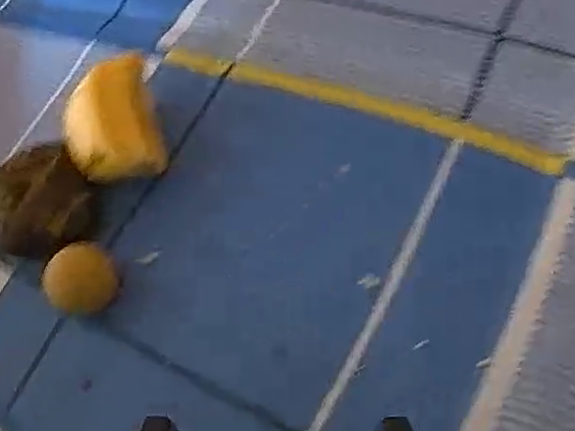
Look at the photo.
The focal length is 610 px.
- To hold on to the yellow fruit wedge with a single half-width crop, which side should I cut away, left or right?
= right
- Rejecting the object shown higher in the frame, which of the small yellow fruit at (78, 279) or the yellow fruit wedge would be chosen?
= the small yellow fruit
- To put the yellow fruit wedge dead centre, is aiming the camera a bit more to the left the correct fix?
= yes
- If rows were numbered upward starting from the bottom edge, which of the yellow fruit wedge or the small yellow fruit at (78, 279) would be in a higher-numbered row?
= the yellow fruit wedge
